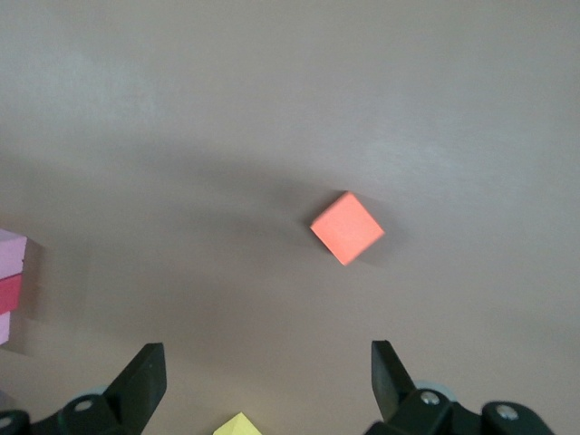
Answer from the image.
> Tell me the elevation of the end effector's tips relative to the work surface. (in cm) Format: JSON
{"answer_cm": 31}
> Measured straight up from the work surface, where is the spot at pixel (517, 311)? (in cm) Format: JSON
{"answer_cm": 0}
